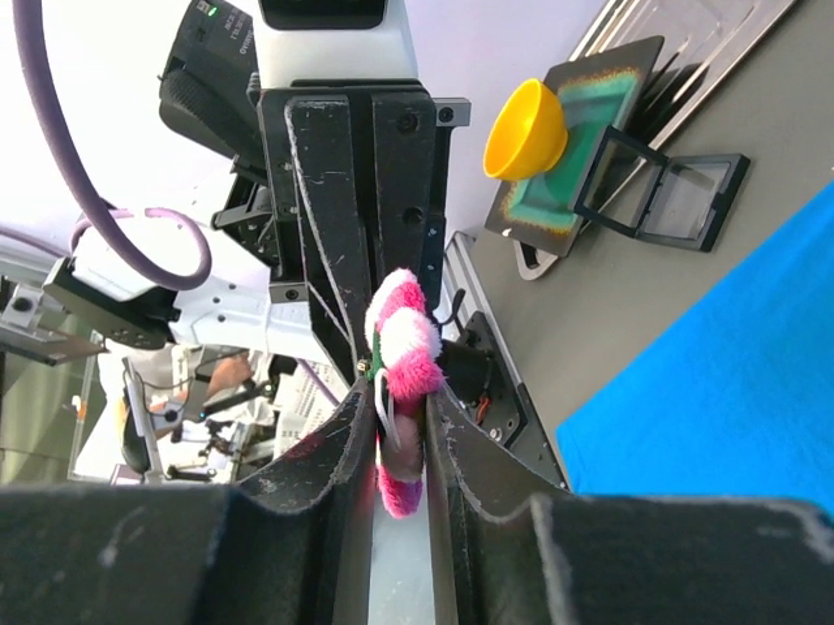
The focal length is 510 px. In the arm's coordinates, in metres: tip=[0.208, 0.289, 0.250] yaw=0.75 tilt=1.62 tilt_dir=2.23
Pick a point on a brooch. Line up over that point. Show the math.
Brooch: at (404, 343)
Going straight down, the gripper lands: right of the picture
Error right in the picture: about 0.024 m (measured parallel to the ground, though from here the point appears left of the landing spot)
Error up in the picture: about -0.008 m
Picture right, in the arm's axes = (cos(yaw), sin(yaw)) = (cos(0.75), sin(0.75)) = (0.732, 0.682)
Picture up, in the arm's axes = (-sin(yaw), cos(yaw)) = (-0.682, 0.732)
Move = error right * picture right + error up * picture up = 0.024 * (0.732, 0.682) + (-0.008) * (-0.682, 0.732) = (0.023, 0.011) m
Target = tip + move = (0.208, 0.289) + (0.023, 0.011) = (0.231, 0.300) m
Length of the move = sqrt(0.023^2 + 0.011^2) = 0.025 m
Lined up already (within 0.02 m)? 0.025 >= 0.02, so no
